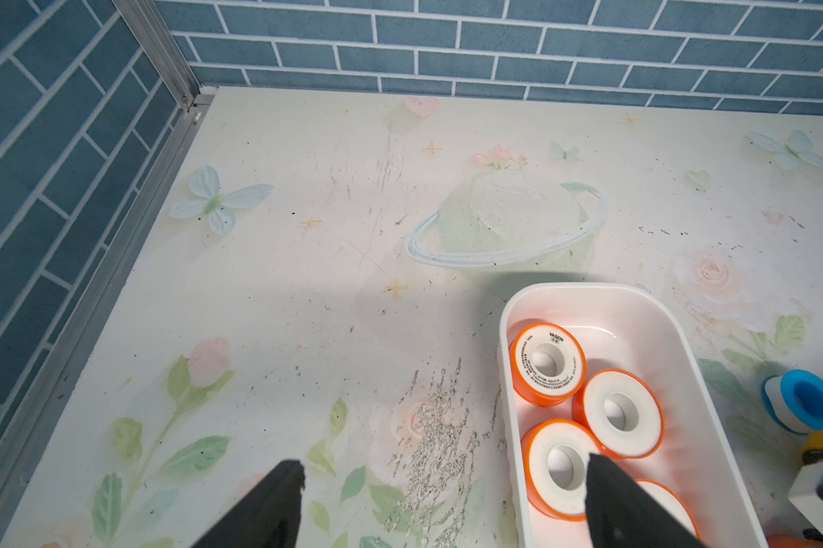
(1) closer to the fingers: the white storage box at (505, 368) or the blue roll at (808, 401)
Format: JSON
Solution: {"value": "white storage box"}
